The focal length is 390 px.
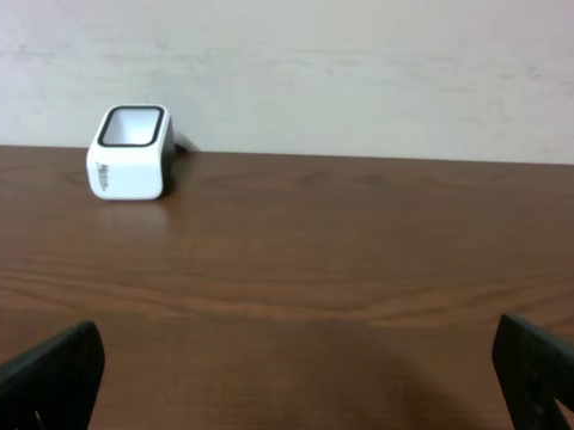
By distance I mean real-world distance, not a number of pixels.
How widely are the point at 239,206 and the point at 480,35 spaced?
15.58 inches

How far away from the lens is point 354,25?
51.7 cm

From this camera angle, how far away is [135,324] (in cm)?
31.2

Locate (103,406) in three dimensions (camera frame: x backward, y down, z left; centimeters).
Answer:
(-25.2, 12.5, 11.9)

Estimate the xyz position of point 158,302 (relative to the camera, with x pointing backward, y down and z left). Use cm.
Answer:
(-33.4, 7.5, 11.0)

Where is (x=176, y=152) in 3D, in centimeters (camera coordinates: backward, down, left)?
(-62.0, -10.0, 17.6)

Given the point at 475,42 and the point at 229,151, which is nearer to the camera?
the point at 475,42

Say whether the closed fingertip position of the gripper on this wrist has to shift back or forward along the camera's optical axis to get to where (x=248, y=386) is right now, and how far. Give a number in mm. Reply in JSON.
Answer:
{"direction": "forward", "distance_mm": 171}

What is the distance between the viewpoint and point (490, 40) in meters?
0.517

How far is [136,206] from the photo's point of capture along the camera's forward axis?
1.553 ft

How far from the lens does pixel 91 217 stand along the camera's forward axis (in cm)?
44.8

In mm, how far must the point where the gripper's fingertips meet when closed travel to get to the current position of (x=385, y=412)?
193

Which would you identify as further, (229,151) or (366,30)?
(229,151)

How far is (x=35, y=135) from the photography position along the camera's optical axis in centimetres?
62.2

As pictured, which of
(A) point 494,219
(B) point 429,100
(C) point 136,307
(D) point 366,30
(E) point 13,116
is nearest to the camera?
(C) point 136,307

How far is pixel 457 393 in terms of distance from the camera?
263 mm

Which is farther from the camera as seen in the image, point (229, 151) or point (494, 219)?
point (229, 151)

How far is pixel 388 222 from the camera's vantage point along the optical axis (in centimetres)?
44.9

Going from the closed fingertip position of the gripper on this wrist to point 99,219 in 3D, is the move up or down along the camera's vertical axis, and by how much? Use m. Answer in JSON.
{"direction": "up", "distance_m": 0.030}

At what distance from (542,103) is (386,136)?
0.226 meters

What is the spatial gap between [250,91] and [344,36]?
0.153 metres

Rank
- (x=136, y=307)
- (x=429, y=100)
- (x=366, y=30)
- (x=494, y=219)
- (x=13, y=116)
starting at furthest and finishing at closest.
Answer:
(x=13, y=116) > (x=429, y=100) > (x=366, y=30) > (x=494, y=219) > (x=136, y=307)

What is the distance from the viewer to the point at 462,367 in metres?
0.281

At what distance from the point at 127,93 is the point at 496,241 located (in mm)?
538

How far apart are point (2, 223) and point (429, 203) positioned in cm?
50.3

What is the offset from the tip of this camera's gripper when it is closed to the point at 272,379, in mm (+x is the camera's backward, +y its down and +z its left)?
(-177, 81, 11)

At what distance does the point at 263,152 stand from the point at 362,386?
42.4 cm
